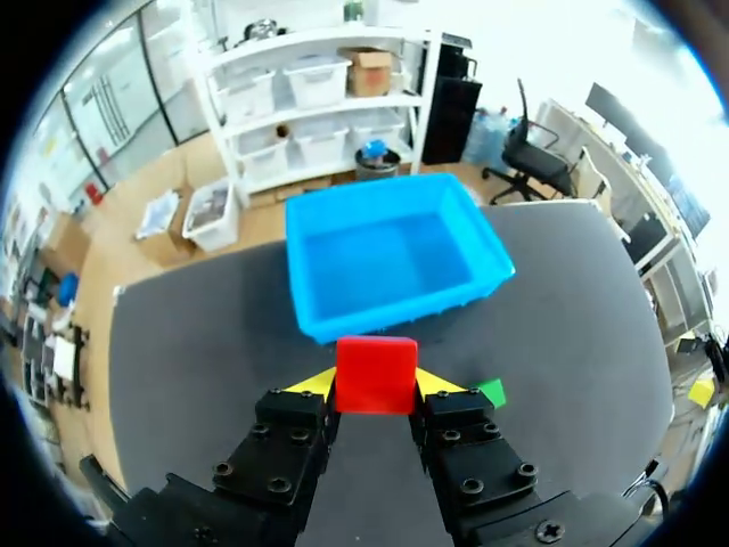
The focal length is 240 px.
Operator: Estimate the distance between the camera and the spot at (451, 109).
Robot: 1.179 meters.
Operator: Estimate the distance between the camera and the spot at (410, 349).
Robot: 0.095 meters.
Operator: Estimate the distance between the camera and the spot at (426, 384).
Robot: 0.091 meters.
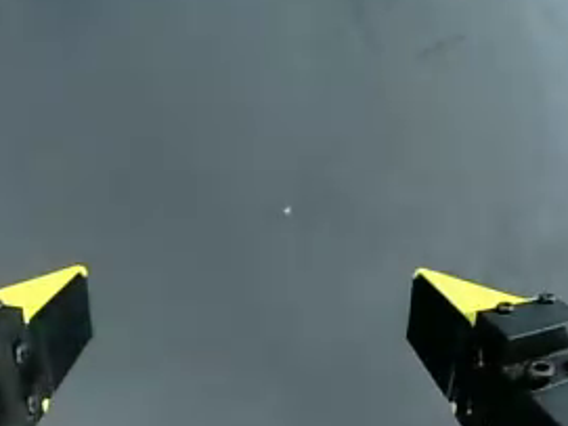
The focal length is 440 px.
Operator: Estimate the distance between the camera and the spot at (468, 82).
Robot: 0.274 meters.
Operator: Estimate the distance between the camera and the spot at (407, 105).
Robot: 0.267 meters.
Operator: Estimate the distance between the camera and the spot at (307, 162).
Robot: 0.258 meters.
